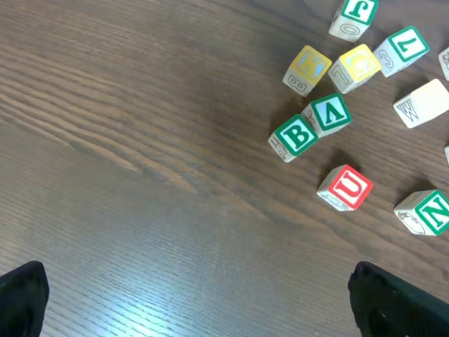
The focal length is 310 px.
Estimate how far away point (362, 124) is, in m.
0.309
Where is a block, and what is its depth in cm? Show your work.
Pixel: (426, 213)
Opposite edges: (409, 229), (445, 196)
Span in the image = sqrt((445 - 409)**2 + (229 - 196)**2) = 49 px
Physical span ~ 4.1 cm
Distance from the camera = focal length * physical span / span in the image = 310 * 4.1 / 49 = 25.9 cm
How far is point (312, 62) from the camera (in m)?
0.288
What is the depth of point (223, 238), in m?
0.296
